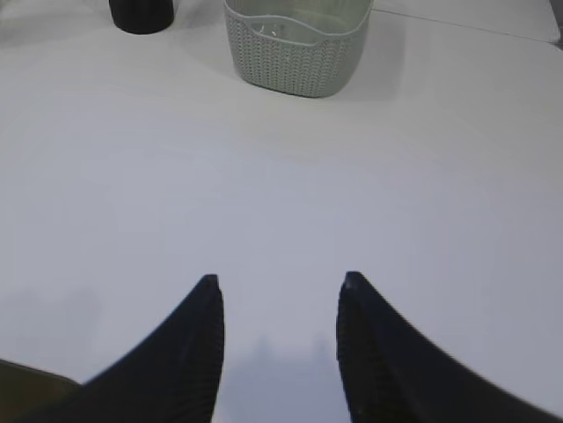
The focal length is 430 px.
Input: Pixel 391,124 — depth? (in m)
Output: About 0.488 metres from the camera.
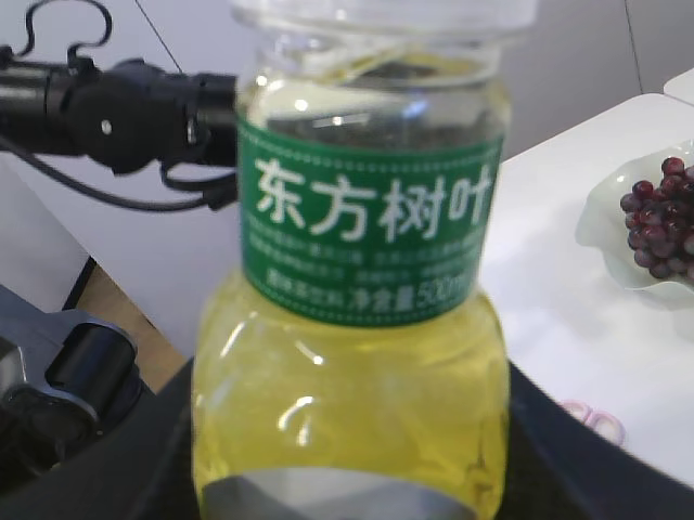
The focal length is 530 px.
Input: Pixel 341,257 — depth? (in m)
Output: About 0.072 metres from the camera.
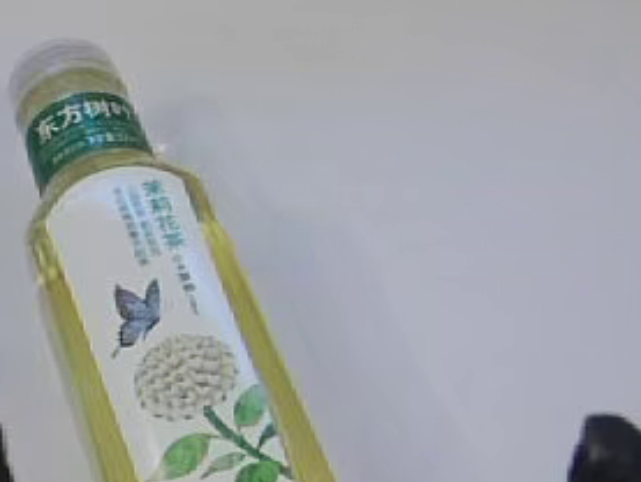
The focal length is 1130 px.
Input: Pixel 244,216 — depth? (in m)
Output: About 0.414 metres from the camera.
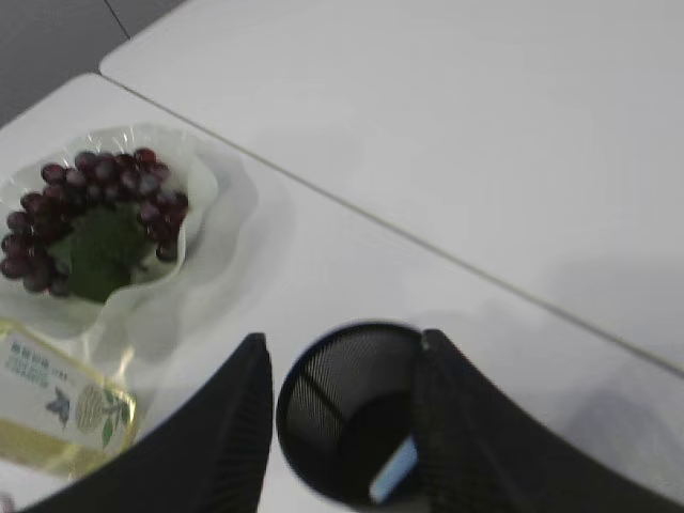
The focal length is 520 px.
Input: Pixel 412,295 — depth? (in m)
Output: About 0.369 metres from the camera.
